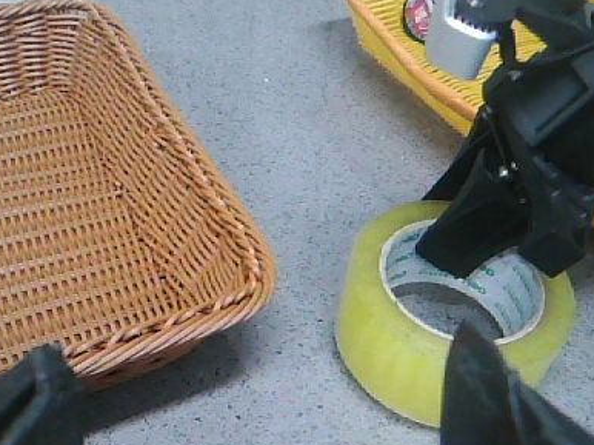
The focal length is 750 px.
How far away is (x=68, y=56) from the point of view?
1.821 ft

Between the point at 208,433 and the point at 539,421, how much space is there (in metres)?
0.293

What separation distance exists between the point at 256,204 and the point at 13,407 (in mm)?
407

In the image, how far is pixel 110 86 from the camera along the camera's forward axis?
512 millimetres

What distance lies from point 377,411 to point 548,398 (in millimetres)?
90

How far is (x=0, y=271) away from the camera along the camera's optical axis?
417 millimetres

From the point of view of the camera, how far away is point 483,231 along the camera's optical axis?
1.222ft

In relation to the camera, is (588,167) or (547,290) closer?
(588,167)

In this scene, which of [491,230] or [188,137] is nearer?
[491,230]

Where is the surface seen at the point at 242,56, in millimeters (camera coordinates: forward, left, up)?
(648, 47, 142)

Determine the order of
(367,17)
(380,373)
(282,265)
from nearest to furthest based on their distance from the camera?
(380,373)
(282,265)
(367,17)

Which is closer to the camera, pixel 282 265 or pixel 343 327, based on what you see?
pixel 343 327

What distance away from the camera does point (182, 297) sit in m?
0.409

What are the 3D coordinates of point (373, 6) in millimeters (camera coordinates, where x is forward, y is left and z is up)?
(656, -65, 185)

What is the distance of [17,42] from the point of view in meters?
0.540

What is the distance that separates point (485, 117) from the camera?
36.7 centimetres

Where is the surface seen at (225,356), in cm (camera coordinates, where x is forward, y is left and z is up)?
(39.7, 3.8, -7.1)

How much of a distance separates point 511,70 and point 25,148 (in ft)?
1.065

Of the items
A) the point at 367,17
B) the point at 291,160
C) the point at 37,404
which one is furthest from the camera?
the point at 367,17

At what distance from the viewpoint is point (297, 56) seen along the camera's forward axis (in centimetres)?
65.4

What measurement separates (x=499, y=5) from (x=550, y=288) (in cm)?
14.9

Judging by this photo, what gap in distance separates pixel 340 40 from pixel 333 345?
357 mm

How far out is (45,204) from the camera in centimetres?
46.3
